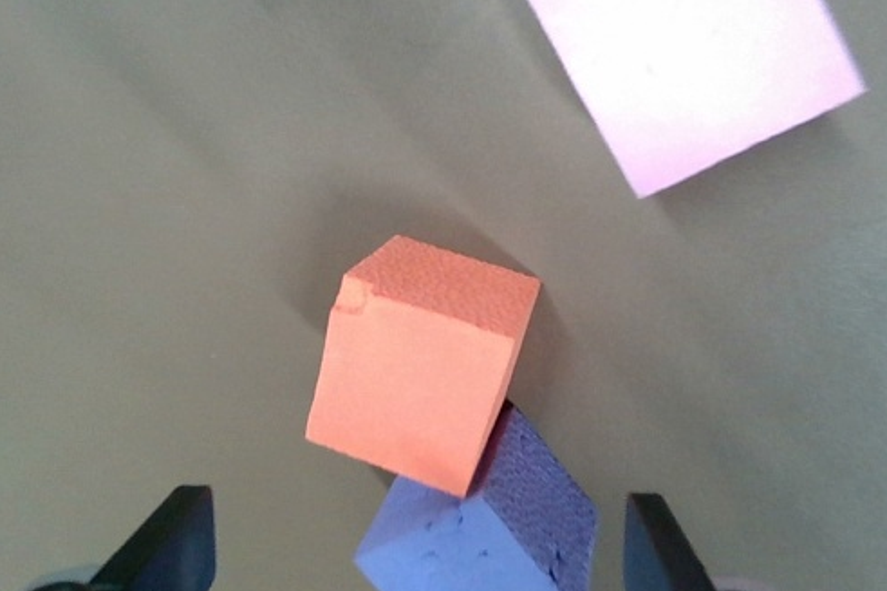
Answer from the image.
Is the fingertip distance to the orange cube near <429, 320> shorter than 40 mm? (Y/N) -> N
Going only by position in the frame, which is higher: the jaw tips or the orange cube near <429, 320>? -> the orange cube near <429, 320>
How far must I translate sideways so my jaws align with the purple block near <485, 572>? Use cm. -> 1.7 cm right
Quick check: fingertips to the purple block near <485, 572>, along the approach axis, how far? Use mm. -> 72 mm
